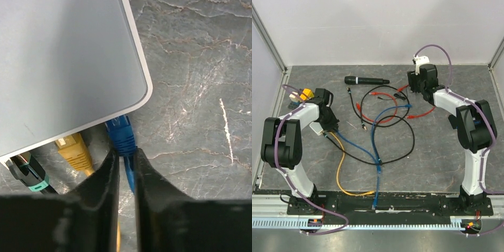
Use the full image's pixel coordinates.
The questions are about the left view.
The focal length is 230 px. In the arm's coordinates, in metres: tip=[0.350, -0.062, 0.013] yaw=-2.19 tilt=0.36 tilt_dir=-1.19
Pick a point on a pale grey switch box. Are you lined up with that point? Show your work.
Pale grey switch box: pixel (6, 65)
Where the gripper would land: (127, 152)
Error right in the picture ≈ -0.051 m
Error up in the picture ≈ 0.067 m
Picture right, in the arm's axes = (cos(yaw), sin(yaw)) = (cos(-2.19), sin(-2.19)) = (-0.580, -0.814)
Picture up, in the arm's axes = (-sin(yaw), cos(yaw)) = (0.814, -0.580)
Move = error right × picture right + error up × picture up = -0.051 × (-0.580, -0.814) + 0.067 × (0.814, -0.580) = (0.084, 0.003) m
Target = tip + move = (0.350, -0.062) + (0.084, 0.003) = (0.434, -0.059) m
Distance to move = √(0.084² + 0.003²) = 0.084 m
Lined up (within 0.02 m)? 0.084 ≥ 0.02, so no
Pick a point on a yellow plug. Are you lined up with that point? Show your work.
Yellow plug: pixel (73, 150)
Where the gripper would land: (127, 152)
Error right in the picture ≈ -0.032 m
Error up in the picture ≈ 0.015 m
Picture right, in the arm's axes = (cos(yaw), sin(yaw)) = (cos(-2.19), sin(-2.19)) = (-0.580, -0.814)
Picture up, in the arm's axes = (-sin(yaw), cos(yaw)) = (0.814, -0.580)
Move = error right × picture right + error up × picture up = -0.032 × (-0.580, -0.814) + 0.015 × (0.814, -0.580) = (0.031, 0.017) m
Target = tip + move = (0.350, -0.062) + (0.031, 0.017) = (0.381, -0.045) m
Distance to move = √(0.031² + 0.017²) = 0.035 m
Lined up (within 0.02 m)? 0.035 ≥ 0.02, so no
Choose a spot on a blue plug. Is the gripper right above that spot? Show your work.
Blue plug: pixel (122, 133)
Where the gripper would land: (127, 152)
Error right in the picture ≈ -0.005 m
Error up in the picture ≈ 0.025 m
Picture right, in the arm's axes = (cos(yaw), sin(yaw)) = (cos(-2.19), sin(-2.19)) = (-0.580, -0.814)
Picture up, in the arm's axes = (-sin(yaw), cos(yaw)) = (0.814, -0.580)
Move = error right × picture right + error up × picture up = -0.005 × (-0.580, -0.814) + 0.025 × (0.814, -0.580) = (0.023, -0.010) m
Target = tip + move = (0.350, -0.062) + (0.023, -0.010) = (0.373, -0.072) m
Distance to move = √(0.023² + (-0.010)²) = 0.025 m
Lined up (within 0.02 m)? 0.025 ≥ 0.02, so no
